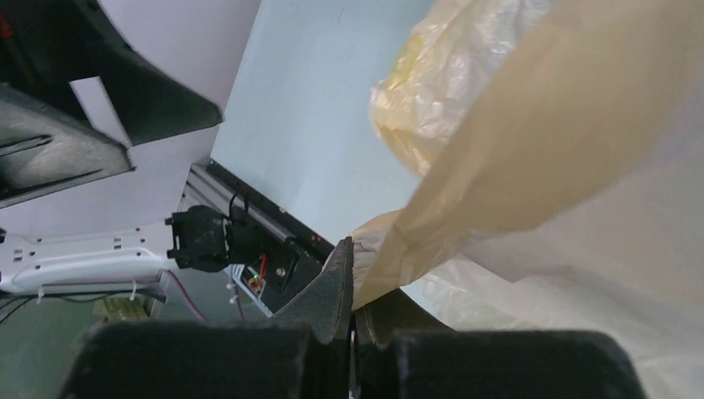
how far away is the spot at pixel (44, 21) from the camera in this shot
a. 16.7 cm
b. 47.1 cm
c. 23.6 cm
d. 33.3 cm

c

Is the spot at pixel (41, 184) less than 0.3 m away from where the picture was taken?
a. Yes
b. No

a

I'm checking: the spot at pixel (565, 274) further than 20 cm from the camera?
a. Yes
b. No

a

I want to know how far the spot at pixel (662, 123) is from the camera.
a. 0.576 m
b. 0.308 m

b

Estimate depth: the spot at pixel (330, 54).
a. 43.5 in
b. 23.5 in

b

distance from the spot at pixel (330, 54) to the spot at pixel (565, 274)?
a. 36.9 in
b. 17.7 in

b

